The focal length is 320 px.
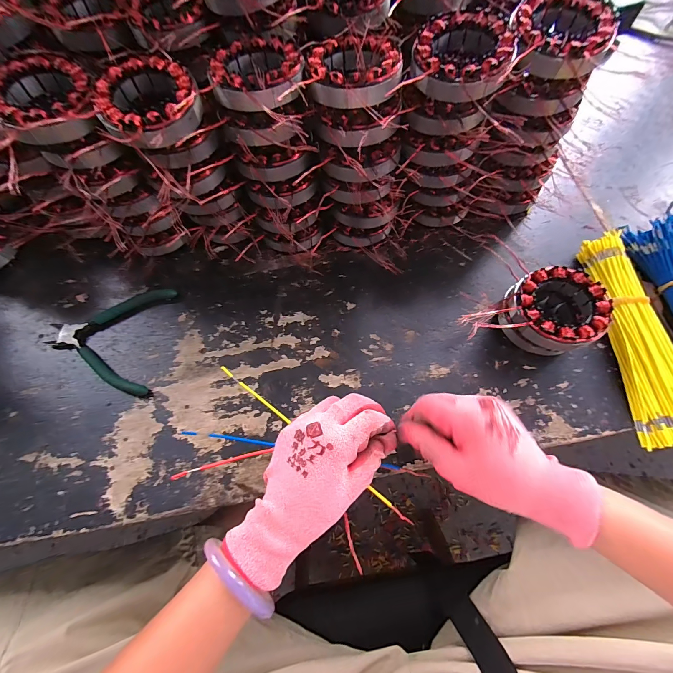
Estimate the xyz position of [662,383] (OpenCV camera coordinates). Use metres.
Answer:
(0.329, 0.047, 0.321)

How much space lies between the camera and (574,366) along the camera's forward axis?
35.3 centimetres

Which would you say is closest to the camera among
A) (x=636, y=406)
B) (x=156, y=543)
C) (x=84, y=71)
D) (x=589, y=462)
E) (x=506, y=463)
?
(x=506, y=463)

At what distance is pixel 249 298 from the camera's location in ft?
1.33

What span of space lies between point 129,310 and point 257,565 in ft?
1.11

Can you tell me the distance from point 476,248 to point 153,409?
17.27 inches

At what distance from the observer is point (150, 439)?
0.33 metres

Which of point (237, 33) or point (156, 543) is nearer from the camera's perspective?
point (237, 33)

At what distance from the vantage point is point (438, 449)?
25.6 cm

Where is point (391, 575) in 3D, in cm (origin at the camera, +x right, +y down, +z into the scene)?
(9.7, 41.8, 55.7)

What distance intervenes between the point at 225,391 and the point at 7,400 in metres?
0.24

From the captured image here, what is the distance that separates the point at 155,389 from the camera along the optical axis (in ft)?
1.16

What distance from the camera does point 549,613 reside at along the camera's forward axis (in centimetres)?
33.9

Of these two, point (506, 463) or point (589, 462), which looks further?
point (589, 462)

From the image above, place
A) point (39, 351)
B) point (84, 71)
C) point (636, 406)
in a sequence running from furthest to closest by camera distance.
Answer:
point (39, 351) > point (636, 406) > point (84, 71)

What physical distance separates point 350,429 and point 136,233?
0.35 m

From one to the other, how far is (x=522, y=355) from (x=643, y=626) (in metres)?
0.28

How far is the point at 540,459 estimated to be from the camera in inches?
9.40

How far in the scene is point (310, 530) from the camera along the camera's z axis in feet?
0.77

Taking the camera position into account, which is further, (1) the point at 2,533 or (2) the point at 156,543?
(2) the point at 156,543

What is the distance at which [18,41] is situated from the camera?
0.33 metres

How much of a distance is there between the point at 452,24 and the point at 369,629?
804mm

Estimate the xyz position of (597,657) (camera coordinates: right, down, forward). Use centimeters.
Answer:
(24.8, 30.6, 30.4)
